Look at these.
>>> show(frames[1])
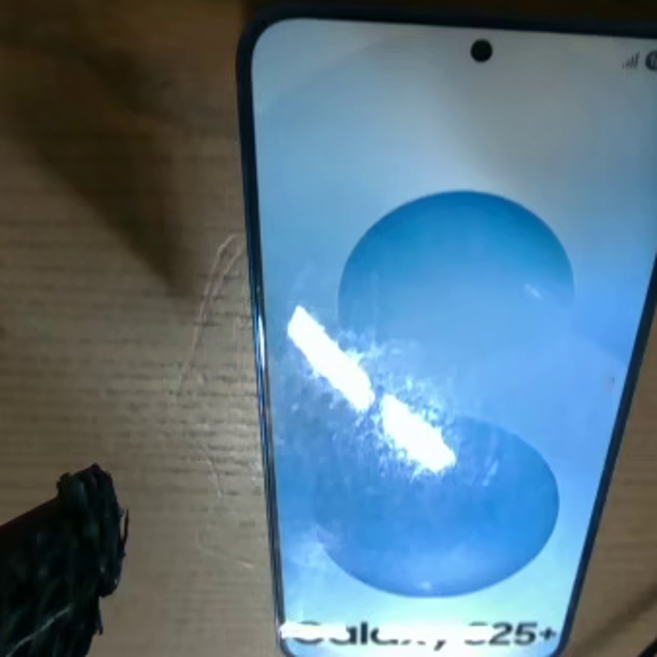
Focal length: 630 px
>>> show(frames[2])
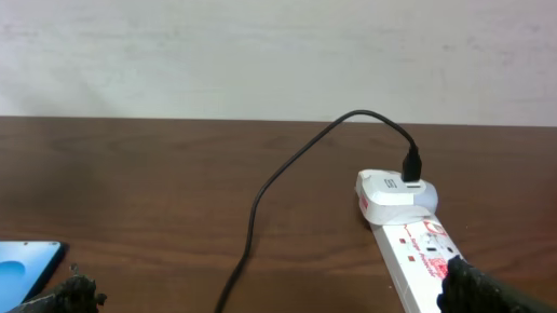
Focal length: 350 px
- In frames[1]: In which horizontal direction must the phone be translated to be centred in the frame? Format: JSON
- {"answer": "left"}
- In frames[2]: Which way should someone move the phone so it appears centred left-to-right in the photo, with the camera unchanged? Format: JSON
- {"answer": "right"}
